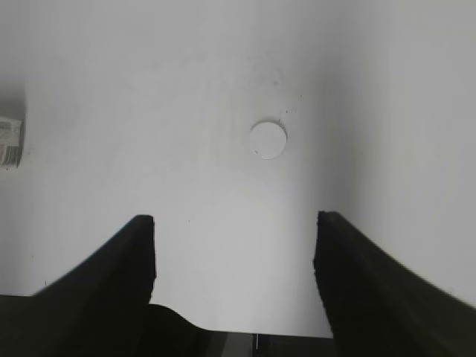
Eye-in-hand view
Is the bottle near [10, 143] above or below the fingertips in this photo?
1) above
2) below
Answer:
1)
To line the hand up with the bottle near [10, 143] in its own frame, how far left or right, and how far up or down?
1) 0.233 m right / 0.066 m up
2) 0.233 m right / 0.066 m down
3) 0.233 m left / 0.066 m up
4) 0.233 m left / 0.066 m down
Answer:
4)
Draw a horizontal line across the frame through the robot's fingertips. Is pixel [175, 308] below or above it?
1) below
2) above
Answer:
1)
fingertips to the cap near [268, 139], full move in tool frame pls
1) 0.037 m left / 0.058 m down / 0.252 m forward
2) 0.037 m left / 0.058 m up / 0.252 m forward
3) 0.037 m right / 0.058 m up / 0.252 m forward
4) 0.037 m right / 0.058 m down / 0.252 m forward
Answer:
4)
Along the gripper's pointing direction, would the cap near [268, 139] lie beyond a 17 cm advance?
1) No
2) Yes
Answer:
2)
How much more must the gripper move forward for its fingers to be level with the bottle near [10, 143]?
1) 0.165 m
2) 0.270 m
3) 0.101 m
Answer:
2)
